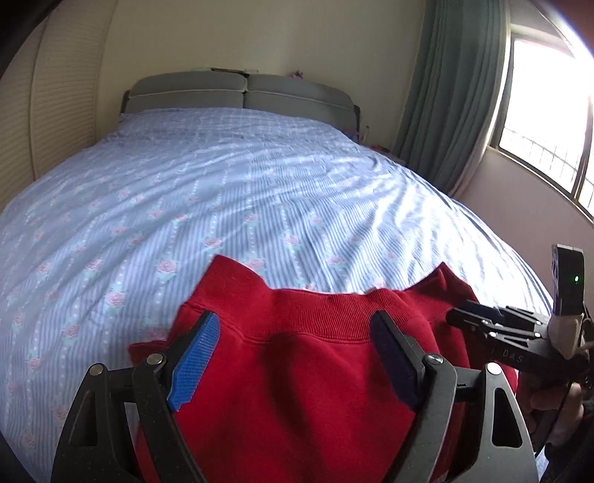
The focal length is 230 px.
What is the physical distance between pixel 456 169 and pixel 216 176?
5.608 feet

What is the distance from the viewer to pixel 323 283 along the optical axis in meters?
0.26

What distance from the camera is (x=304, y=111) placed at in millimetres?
1480

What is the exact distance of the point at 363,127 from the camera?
1.95 meters

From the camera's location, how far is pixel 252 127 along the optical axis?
3.424 feet

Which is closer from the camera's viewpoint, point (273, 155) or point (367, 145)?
point (273, 155)

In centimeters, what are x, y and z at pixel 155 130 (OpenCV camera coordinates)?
(-69.9, -56.2, 87.7)

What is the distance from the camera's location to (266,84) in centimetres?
141.2

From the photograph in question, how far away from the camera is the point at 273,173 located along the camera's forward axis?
0.51 meters

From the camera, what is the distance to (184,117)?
3.293ft

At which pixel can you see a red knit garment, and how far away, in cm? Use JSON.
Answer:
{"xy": [304, 372], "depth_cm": 12.8}

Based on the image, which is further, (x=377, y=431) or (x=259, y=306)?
(x=259, y=306)

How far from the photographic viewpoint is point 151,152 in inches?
22.62

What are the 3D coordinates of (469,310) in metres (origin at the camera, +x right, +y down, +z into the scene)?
(0.195, 0.074, 0.194)

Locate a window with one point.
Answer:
(545, 104)

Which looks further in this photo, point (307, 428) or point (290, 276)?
point (290, 276)

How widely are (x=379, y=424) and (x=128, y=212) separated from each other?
41.0 centimetres

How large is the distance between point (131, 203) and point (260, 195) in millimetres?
235

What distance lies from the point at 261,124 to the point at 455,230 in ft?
3.36
